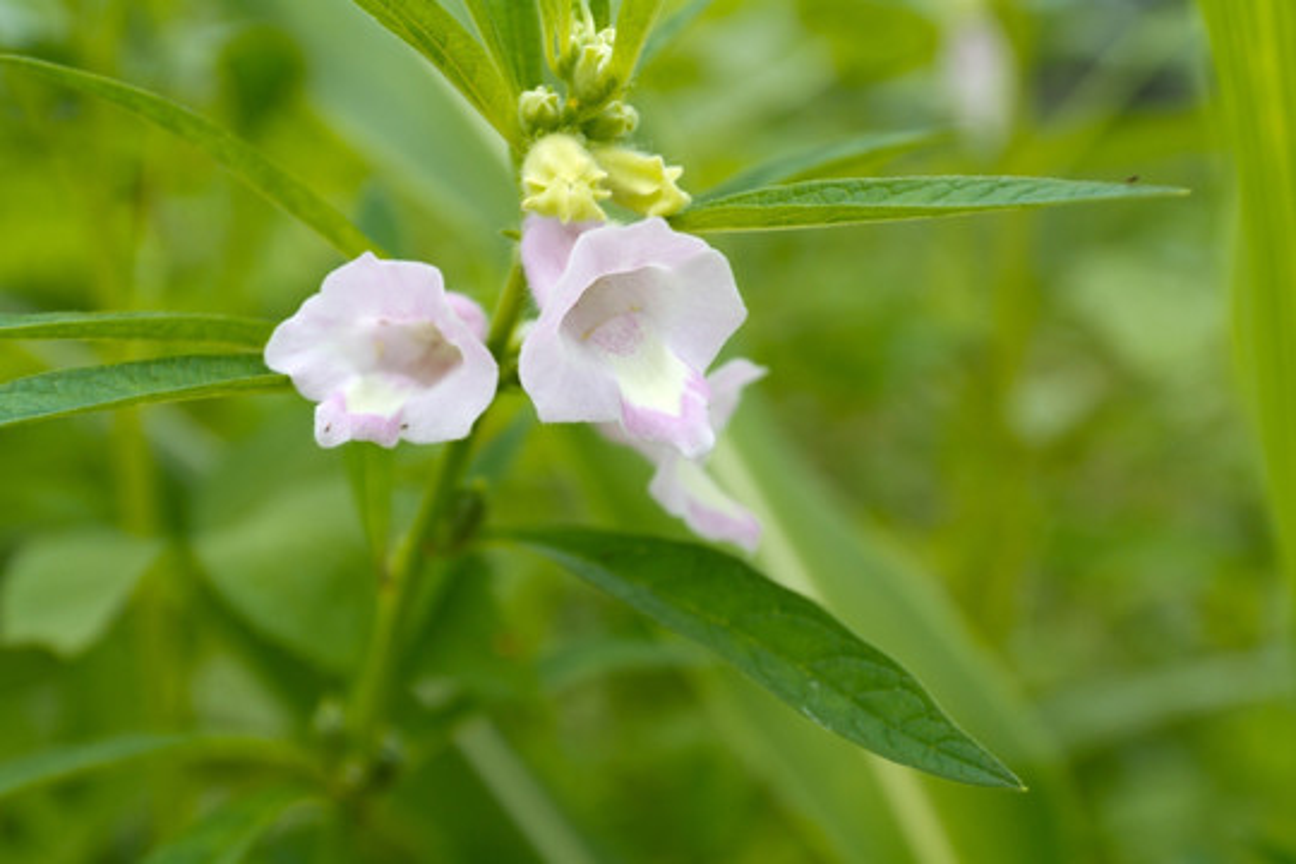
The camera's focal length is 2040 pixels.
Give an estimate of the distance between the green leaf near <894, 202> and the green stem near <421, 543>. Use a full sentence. distance from the green leaf near <894, 202> to the green stem near <421, 543> is roughly 3.4 inches
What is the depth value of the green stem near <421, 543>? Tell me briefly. The depth of the green stem near <421, 543> is 10.9 inches.
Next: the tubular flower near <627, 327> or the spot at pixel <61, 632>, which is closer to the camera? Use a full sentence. Of the tubular flower near <627, 327> and the spot at pixel <61, 632>, the one in front from the camera's view is the tubular flower near <627, 327>.
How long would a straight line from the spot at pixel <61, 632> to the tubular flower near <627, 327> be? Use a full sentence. The straight-line distance between the spot at pixel <61, 632> and the tubular flower near <627, 327> is 5.3 inches.
